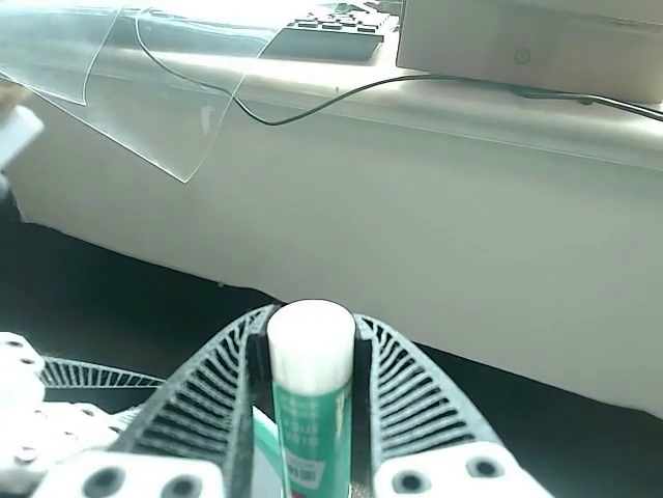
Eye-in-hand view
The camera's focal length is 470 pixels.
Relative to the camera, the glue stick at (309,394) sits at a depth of 0.116 m.
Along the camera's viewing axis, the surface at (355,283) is 0.516 m out.
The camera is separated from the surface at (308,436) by 0.122 m.
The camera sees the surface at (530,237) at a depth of 0.402 m.
